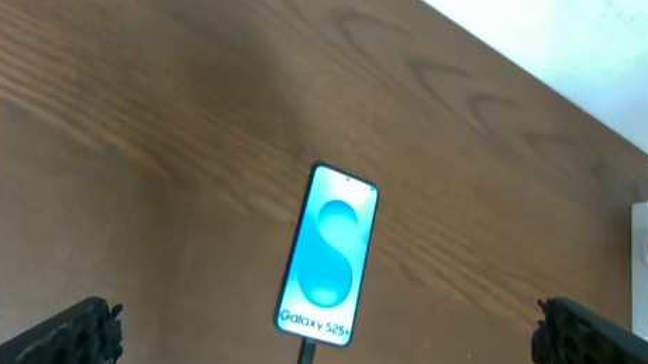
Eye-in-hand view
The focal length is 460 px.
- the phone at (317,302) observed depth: 40.4 cm.
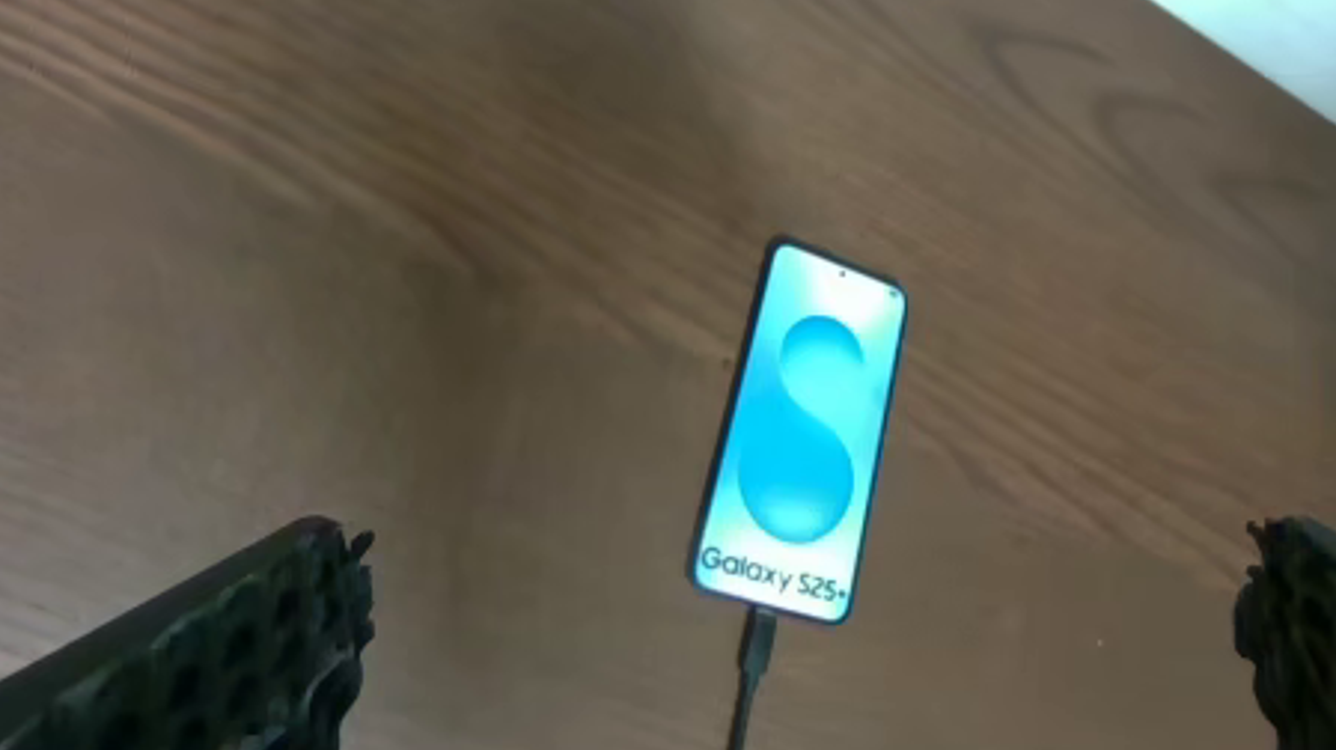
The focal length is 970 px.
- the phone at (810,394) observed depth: 43.1 cm.
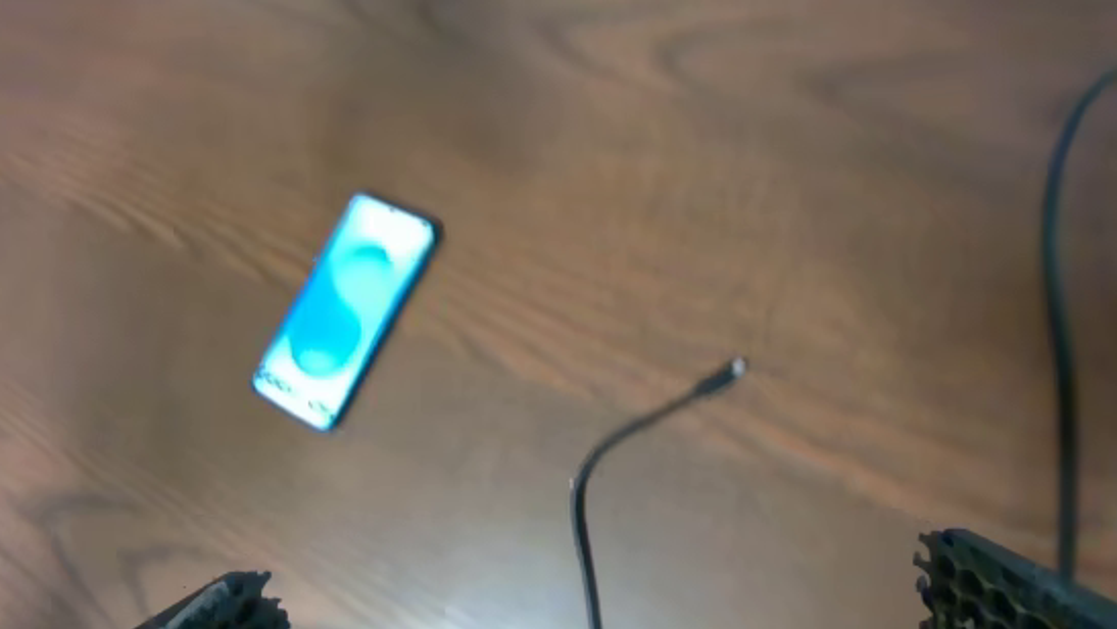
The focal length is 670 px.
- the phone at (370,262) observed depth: 45.4 cm.
